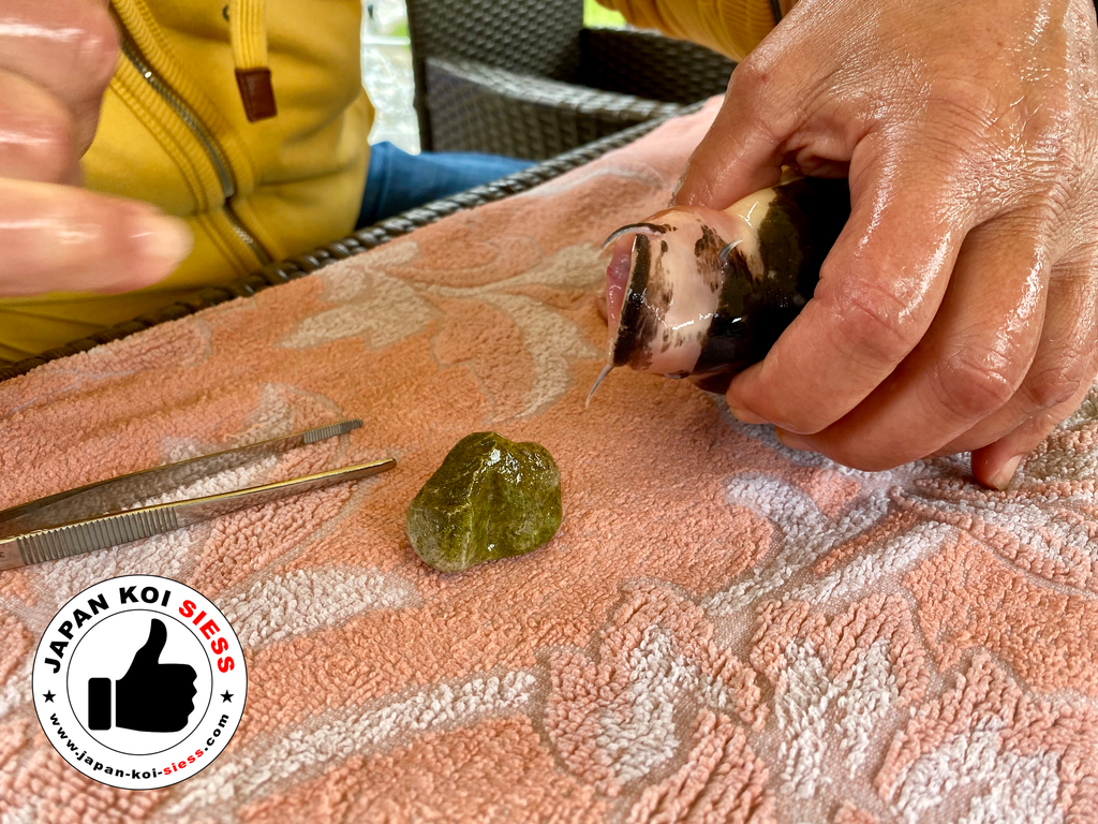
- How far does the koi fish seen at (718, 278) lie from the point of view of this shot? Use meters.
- about 0.205 m
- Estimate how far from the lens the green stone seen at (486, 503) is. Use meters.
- about 0.203 m
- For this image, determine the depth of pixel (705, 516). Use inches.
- about 8.7 in
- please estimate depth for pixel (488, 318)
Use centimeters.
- about 27.7 cm
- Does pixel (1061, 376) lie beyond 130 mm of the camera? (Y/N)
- Y
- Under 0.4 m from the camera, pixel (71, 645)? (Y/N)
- Y
